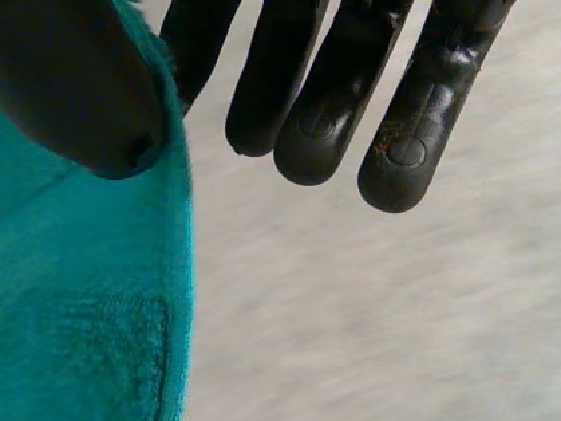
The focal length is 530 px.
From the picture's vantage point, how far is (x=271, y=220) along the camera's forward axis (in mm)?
574

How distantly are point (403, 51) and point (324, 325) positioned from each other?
30.5 centimetres

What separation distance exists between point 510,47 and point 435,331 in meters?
0.317

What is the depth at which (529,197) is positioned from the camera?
0.593 metres

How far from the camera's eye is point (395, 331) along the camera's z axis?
58.7cm

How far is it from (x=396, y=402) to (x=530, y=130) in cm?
32.7

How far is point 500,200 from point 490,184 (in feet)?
0.066

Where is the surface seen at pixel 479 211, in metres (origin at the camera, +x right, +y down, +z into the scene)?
(0.214, 0.000, 0.590)

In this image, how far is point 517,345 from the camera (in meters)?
0.597

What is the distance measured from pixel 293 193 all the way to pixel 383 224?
0.335 feet

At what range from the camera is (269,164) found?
57.2 centimetres

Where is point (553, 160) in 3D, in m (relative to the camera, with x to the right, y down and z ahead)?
(0.293, -0.054, 0.593)

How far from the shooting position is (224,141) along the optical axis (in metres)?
0.568

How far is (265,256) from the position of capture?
0.575 m

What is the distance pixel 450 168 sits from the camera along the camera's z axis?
0.586 meters

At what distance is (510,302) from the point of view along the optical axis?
0.595 meters

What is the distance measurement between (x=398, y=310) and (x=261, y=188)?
19.8cm

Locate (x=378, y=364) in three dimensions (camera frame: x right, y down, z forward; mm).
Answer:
(105, 166, 587)
